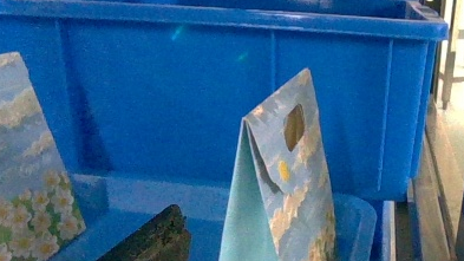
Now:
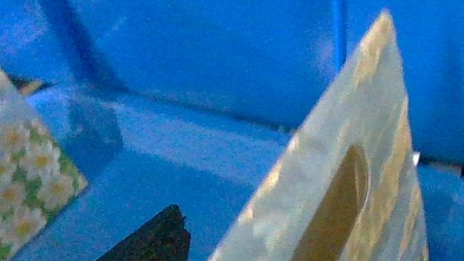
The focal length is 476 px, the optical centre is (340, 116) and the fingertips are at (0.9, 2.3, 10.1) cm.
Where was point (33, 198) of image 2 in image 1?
[54, 228]
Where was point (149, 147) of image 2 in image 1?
[132, 204]
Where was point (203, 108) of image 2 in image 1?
[179, 174]
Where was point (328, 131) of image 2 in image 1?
[288, 95]
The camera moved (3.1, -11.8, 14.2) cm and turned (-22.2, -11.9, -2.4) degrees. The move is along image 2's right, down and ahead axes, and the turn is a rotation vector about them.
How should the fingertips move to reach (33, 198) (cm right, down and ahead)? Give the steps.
Same point in image 1: (54, 228)
Lens distortion: small
With the camera's turn undone = (54, 228) rotated by (22.2, 11.9, 2.4) degrees = (178, 30)
Shift in y = 30 − 198 = -168 px
Pixels from centre = 30 − 116 = -86 px
Depth = (focal length × move down − pixels from centre × move ahead) ÷ shift = (476 × (-11.8) − (-86) × 14.2) ÷ (-168) = (-5616.8 − (-1221.2)) ÷ (-168) = -4395.6 ÷ (-168) = 26.2 cm
Right of the camera = (x − centre x) × depth ÷ focal length = (33 − 340) × 26.2 ÷ 476 = -16.9 cm
Down from the camera = (y − centre y) × depth ÷ focal length = (198 − 116) × 26.2 ÷ 476 = 4.5 cm
From the fingertips = (right, down, depth) − fingertips = (-16.9, 4.5, 26.2) − (0.9, 2.3, 10.1) = (-17.8, 2.2, 16.1) cm
Would closing now pinch that exact spot? no
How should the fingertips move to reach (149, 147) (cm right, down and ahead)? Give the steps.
Same point in image 1: (132, 204)
Lens distortion: small
With the camera's turn undone = (132, 204) rotated by (22.2, 11.9, 2.4) degrees = (242, 11)
Shift in y = 11 − 147 = -136 px
Pixels from centre = 11 − 116 = -105 px
Depth = (focal length × move down − pixels from centre × move ahead) ÷ shift = (476 × (-11.8) − (-105) × 14.2) ÷ (-136) = (-5616.8 − (-1491)) ÷ (-136) = -4125.8 ÷ (-136) = 30.3 cm
Right of the camera = (x − centre x) × depth ÷ focal length = (149 − 340) × 30.3 ÷ 476 = -12.2 cm
Down from the camera = (y − centre y) × depth ÷ focal length = (147 − 116) × 30.3 ÷ 476 = 2.0 cm
From the fingertips = (right, down, depth) − fingertips = (-12.2, 2.0, 30.3) − (0.9, 2.3, 10.1) = (-13.1, -0.3, 20.2) cm
Would closing now pinch that exact spot? no
